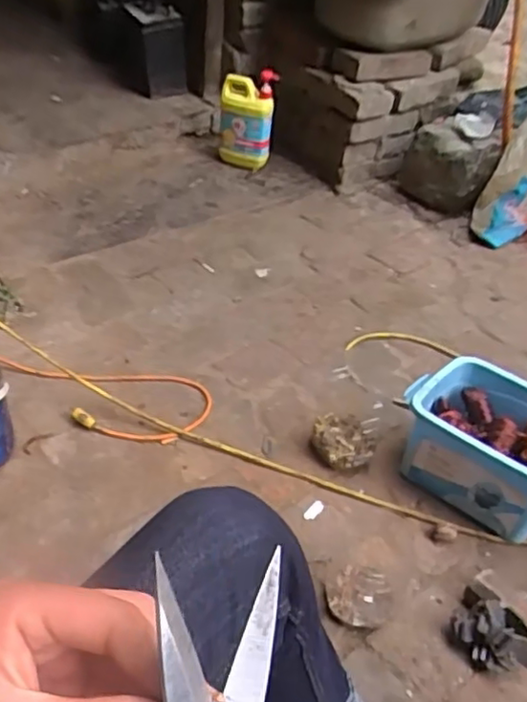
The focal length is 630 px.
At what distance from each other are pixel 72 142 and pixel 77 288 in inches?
22.69

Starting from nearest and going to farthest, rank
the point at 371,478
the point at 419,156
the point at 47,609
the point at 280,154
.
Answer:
1. the point at 47,609
2. the point at 371,478
3. the point at 419,156
4. the point at 280,154

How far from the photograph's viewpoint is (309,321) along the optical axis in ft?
4.451

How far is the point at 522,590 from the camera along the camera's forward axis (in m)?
0.840

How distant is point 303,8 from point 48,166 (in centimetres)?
74.7

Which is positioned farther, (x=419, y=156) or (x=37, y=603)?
(x=419, y=156)

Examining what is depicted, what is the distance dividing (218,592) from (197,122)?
67.38 inches

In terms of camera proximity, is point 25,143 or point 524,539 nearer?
point 524,539

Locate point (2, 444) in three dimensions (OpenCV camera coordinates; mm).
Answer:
(-431, 153, 976)

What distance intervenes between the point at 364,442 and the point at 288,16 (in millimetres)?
1208

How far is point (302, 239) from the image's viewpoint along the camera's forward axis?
61.74 inches

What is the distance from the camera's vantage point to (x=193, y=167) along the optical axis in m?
1.852

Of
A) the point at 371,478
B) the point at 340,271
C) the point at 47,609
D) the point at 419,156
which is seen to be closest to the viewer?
the point at 47,609

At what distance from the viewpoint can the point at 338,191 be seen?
175.2 centimetres

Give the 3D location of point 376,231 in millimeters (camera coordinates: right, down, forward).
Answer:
(259, -271, 1622)

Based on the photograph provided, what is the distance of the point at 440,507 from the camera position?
0.989 meters

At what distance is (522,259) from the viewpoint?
5.003ft

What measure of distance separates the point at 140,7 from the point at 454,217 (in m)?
1.072

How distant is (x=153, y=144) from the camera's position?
6.194 ft

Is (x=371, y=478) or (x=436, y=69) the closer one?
(x=371, y=478)

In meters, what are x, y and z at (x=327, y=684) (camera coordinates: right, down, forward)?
(0.052, 0.269, 0.479)

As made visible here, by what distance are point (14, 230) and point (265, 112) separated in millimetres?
694

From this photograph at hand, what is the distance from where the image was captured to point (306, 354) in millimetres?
1262
